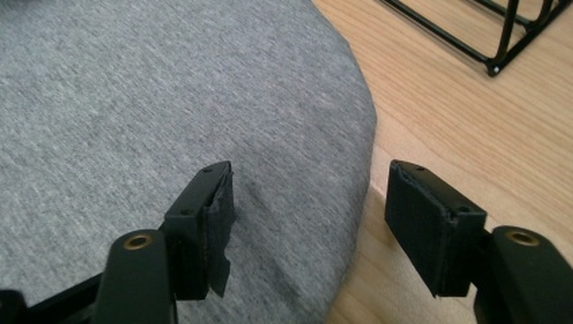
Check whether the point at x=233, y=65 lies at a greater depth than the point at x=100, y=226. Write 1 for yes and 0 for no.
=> 1
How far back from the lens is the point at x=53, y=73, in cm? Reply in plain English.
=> From the lens, the point at x=53, y=73 is about 13.1 centimeters away.
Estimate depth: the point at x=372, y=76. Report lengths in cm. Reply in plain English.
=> The depth of the point at x=372, y=76 is 13.4 centimeters.
